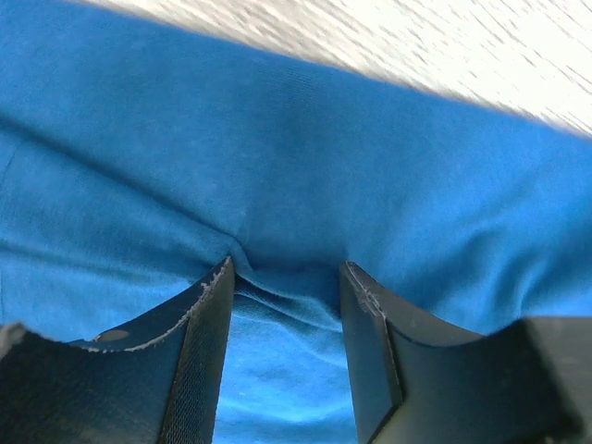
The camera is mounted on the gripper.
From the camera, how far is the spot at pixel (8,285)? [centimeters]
approx. 14.2 centimeters
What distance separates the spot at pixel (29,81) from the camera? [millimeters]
approx. 113 millimeters
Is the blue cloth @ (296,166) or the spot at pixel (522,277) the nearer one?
the blue cloth @ (296,166)
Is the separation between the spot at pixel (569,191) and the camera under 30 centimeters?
yes
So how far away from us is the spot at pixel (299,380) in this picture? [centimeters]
approx. 17.6 centimeters
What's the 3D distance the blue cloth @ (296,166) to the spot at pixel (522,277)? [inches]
approx. 4.3 inches
